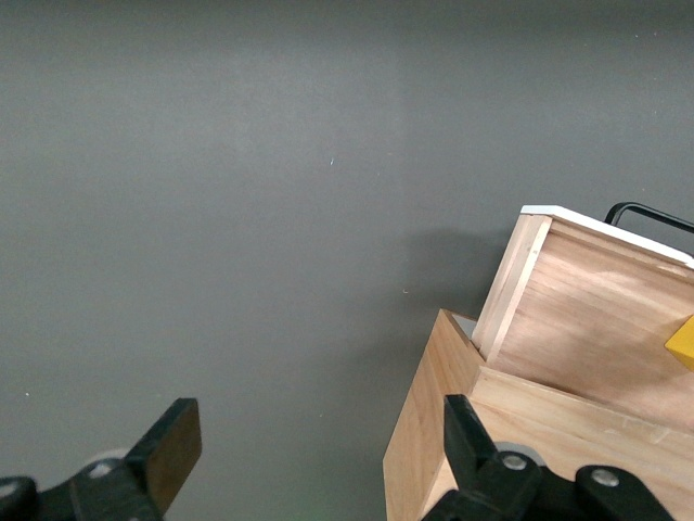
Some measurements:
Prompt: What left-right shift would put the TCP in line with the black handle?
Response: right: 287 mm

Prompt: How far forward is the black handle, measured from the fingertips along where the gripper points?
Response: 281 mm

